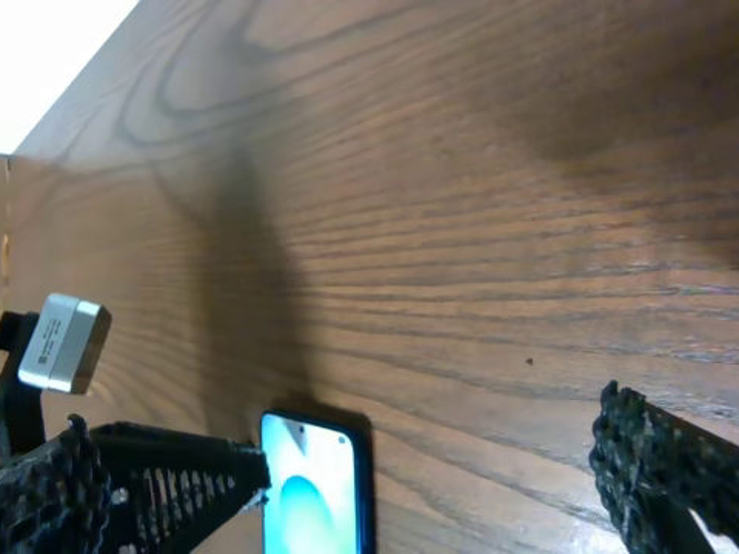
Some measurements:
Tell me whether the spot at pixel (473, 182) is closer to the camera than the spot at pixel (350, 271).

Yes

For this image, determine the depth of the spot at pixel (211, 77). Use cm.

Approx. 32.2 cm

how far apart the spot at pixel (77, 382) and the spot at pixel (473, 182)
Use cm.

Approx. 19.2 cm

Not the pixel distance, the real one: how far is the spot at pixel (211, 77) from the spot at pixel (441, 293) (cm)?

Approx. 22.9 cm

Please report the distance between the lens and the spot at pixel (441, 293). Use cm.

Approx. 19.5 cm

